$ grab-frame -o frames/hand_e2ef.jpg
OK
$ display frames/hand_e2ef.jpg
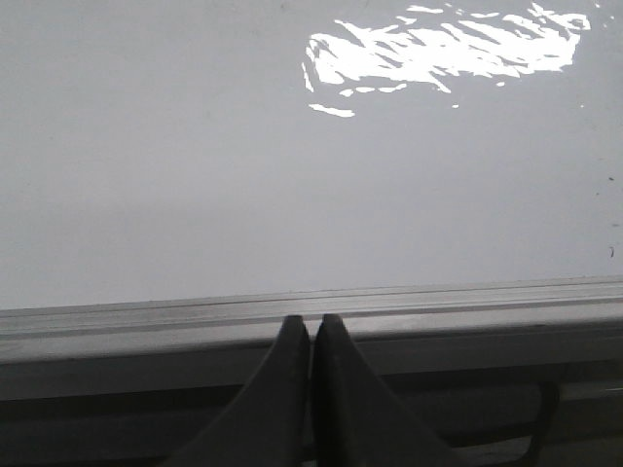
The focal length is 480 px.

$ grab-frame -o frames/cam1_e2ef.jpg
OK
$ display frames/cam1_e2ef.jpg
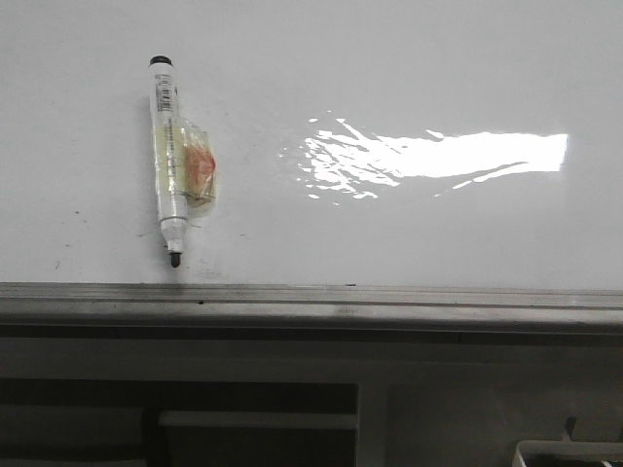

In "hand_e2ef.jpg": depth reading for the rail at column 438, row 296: 19 cm
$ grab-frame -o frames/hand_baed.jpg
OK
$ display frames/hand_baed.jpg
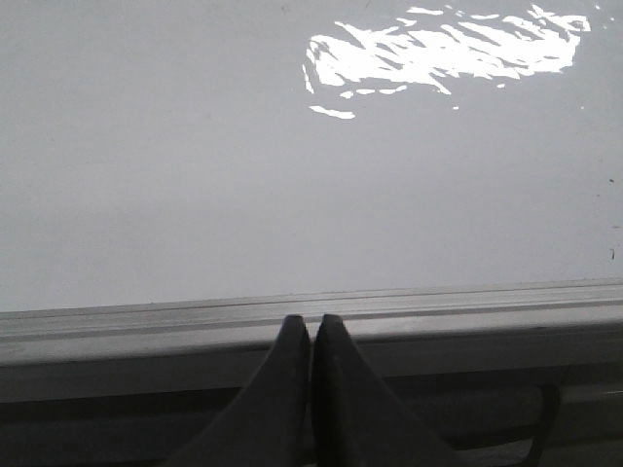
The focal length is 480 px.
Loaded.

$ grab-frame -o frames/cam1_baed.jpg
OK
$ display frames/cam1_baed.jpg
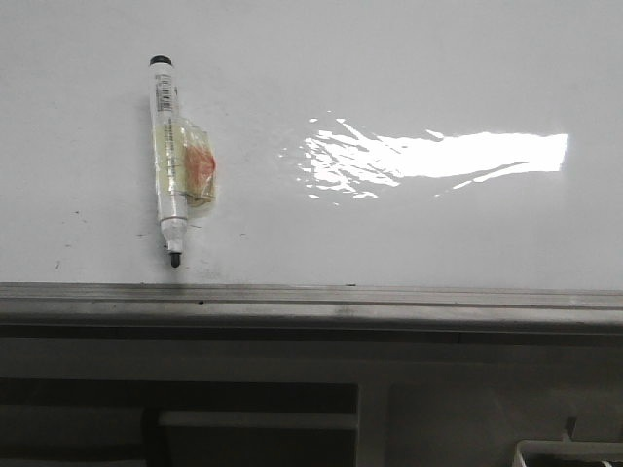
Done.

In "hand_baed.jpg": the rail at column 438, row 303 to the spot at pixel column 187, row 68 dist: 14 cm
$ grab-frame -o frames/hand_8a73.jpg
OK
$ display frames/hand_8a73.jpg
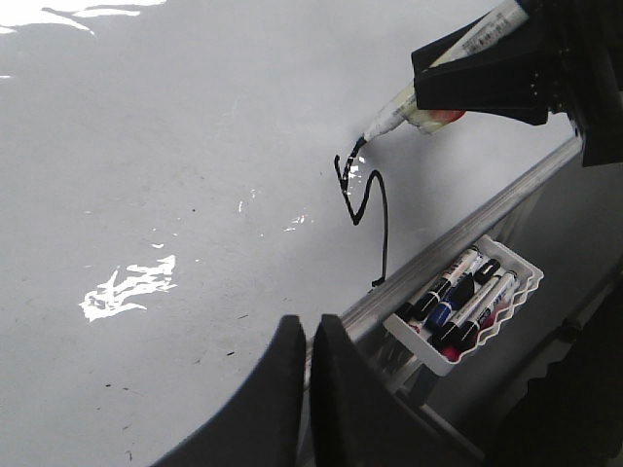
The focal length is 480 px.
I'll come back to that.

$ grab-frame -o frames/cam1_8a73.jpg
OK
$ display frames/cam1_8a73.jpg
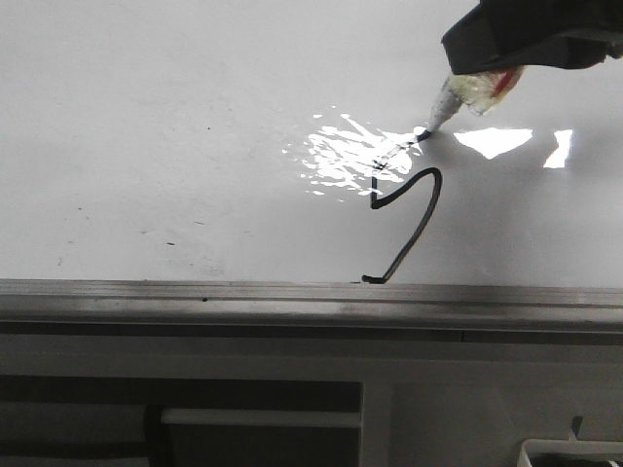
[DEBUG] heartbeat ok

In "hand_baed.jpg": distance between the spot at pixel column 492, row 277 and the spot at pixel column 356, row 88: 10 cm
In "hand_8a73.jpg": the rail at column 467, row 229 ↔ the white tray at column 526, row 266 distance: 27 cm
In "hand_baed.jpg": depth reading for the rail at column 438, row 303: 19 cm
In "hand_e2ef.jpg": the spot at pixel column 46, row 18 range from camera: 20 cm
